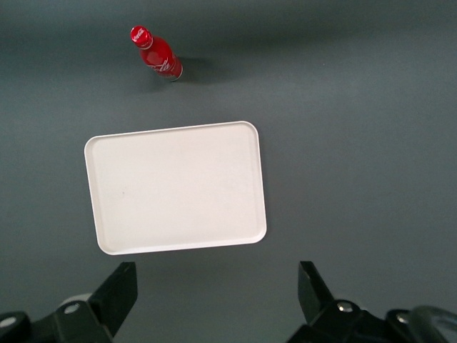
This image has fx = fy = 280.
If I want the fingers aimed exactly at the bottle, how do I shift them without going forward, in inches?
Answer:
Left: 4.6 inches and up: 8.2 inches
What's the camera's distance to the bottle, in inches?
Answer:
Approx. 17.6 inches
